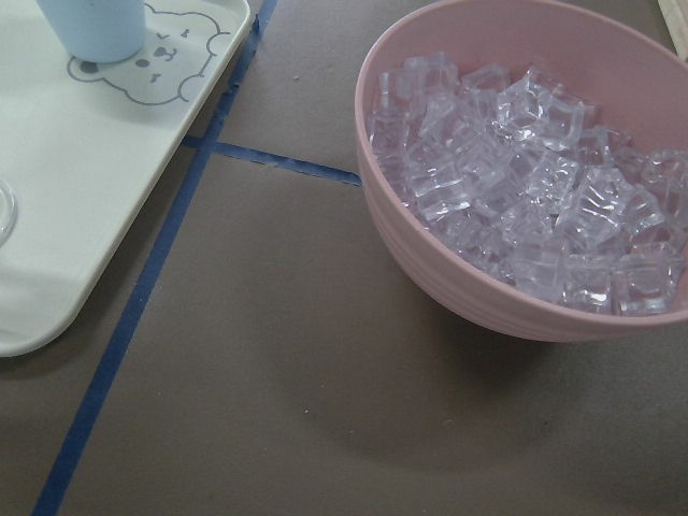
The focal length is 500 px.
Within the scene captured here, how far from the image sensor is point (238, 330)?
26.5 cm

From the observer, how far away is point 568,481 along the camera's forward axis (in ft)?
0.811

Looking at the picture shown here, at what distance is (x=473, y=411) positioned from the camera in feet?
0.851

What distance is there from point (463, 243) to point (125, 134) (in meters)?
0.224

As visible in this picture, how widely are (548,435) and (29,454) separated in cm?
25.0

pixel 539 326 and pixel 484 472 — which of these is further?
pixel 484 472

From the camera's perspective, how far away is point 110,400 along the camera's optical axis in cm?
24.0

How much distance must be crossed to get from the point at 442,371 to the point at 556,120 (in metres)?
0.152

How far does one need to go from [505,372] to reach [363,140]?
14.9cm

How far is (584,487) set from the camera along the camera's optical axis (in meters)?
0.247

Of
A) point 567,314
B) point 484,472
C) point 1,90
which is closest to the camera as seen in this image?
point 567,314

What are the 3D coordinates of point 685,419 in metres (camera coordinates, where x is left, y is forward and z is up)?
(-0.186, 0.271, -0.087)

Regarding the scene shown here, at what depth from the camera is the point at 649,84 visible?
0.946 ft

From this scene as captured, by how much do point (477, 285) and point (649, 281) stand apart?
0.107m

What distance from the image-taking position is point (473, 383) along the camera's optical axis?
0.875ft

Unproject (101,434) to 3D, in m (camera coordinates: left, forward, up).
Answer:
(0.113, 0.232, -0.081)

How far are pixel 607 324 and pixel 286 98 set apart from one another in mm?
258

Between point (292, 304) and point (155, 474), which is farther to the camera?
point (292, 304)

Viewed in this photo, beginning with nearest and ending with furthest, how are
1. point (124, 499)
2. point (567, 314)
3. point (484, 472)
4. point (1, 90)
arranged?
point (567, 314) < point (124, 499) < point (484, 472) < point (1, 90)

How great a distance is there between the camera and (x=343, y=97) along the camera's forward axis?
1.186ft

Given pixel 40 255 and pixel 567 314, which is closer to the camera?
pixel 567 314

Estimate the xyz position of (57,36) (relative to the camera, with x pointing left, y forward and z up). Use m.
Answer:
(0.195, 0.338, 0.153)

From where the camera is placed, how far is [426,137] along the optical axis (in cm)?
25.6
